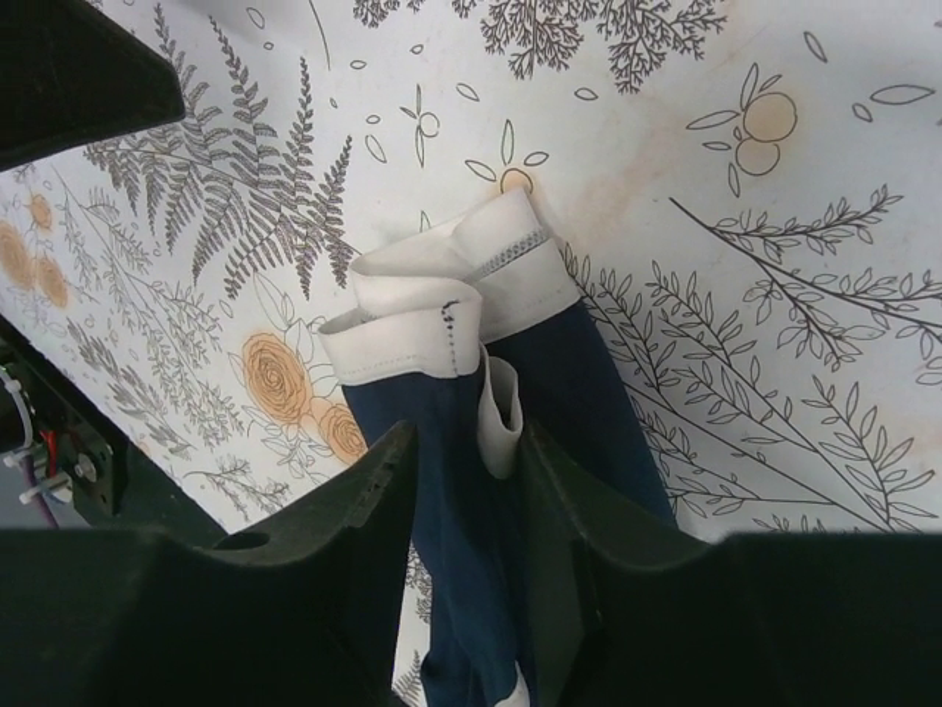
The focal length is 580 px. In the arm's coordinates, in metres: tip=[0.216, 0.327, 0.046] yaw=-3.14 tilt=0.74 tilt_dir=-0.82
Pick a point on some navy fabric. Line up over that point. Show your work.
Navy fabric: at (574, 394)
Spot straight below the gripper: (466, 434)
Offset right in the picture ~ 0.023 m
Offset up in the picture ~ 0.012 m
Picture right, in the arm's axes = (cos(yaw), sin(yaw)) = (cos(-3.14), sin(-3.14)) = (-1.000, -0.002)
Picture up, in the arm's axes = (-sin(yaw), cos(yaw)) = (0.002, -1.000)
Move = offset right * picture right + offset up * picture up = 0.023 * (-1.000, -0.002) + 0.012 * (0.002, -1.000) = (-0.023, -0.012) m
New position = tip + move = (0.216, 0.327) + (-0.023, -0.012) = (0.193, 0.315) m
Length of the move = sqrt((-0.023)**2 + (-0.012)**2) = 0.026 m
Lined up already (within 0.02 m)? 0.026 >= 0.02, so no
